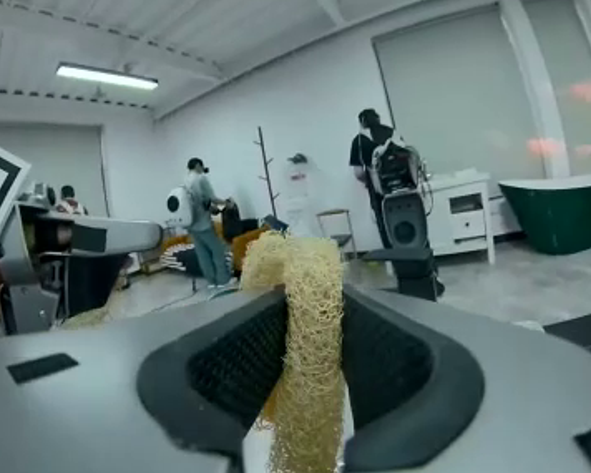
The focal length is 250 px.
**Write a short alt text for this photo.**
Wrist-camera view of a room with several people

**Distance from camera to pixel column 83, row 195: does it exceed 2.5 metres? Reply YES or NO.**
YES.

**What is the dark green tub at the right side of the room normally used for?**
Bathing

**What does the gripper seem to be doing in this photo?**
Gripping a tan, fibrous item

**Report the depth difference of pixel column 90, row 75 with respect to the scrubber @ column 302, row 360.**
1.76 metres.

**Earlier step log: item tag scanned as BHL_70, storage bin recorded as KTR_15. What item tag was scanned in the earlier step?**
The item tag scanned was BHL_70.

